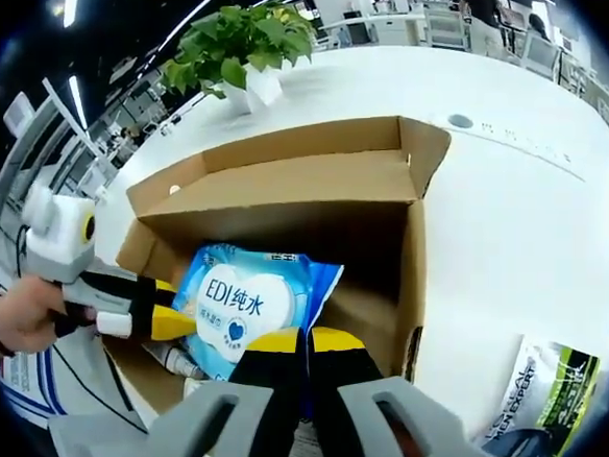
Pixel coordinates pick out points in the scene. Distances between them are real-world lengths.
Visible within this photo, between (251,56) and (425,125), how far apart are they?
0.39 m

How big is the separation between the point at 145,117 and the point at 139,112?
0.879 ft

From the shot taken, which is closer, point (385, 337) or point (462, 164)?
point (385, 337)

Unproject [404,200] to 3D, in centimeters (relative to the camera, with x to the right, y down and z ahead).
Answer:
(5.0, -1.4, 10.1)

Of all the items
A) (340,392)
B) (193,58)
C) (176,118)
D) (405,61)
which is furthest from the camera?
(176,118)

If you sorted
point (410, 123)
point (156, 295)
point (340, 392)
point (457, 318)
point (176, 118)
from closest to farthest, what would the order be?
point (340, 392) < point (457, 318) < point (410, 123) < point (156, 295) < point (176, 118)

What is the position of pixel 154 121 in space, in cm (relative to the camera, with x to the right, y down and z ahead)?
(-352.0, -253.2, 383.3)

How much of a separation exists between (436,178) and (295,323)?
0.666ft

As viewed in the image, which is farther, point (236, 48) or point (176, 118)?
point (176, 118)

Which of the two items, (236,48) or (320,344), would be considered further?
(236,48)

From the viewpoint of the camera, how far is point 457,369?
0.351 ft

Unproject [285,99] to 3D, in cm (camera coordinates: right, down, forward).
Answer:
(-4.7, -31.3, 46.7)

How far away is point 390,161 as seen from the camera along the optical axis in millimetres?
173

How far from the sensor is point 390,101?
31.7 cm

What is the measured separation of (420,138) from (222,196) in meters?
0.16

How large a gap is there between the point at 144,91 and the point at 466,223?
638.0 cm

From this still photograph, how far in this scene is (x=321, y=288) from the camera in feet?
0.40

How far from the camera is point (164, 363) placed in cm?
15.6

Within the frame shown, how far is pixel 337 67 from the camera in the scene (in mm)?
516

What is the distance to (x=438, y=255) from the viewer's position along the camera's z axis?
16.3cm

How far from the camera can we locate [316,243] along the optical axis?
155 mm

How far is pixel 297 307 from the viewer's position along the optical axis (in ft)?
0.42

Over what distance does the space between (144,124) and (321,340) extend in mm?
5682
